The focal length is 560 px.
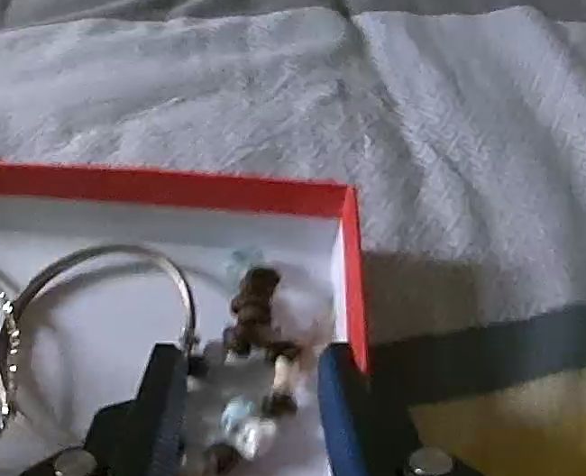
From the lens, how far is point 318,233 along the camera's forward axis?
0.177 meters

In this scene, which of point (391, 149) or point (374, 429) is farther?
point (391, 149)

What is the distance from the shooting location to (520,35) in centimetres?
27.3

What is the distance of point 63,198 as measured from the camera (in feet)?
0.563

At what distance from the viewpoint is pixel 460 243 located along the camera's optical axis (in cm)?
19.5

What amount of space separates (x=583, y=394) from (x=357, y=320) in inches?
3.40

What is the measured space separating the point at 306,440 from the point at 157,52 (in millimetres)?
185

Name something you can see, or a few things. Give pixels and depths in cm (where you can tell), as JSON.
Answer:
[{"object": "brown bead bracelet", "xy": [256, 297]}, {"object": "red box", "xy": [80, 178], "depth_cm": 16.5}, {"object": "silver chain", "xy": [4, 329]}, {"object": "thin silver bangle", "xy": [116, 252]}]

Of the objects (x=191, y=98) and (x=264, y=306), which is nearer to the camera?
(x=264, y=306)

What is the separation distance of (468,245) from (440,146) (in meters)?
0.049

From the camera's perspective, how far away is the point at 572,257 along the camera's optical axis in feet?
0.626

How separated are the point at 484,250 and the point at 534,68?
0.121 meters

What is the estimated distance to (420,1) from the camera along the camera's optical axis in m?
0.290

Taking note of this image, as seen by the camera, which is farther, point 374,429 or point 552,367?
point 552,367

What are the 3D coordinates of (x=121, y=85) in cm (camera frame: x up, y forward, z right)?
(6.8, 23.2, -7.6)

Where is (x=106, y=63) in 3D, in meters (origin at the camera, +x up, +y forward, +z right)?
(0.082, 0.241, -0.087)

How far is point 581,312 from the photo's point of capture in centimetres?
17.7

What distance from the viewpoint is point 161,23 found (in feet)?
0.854
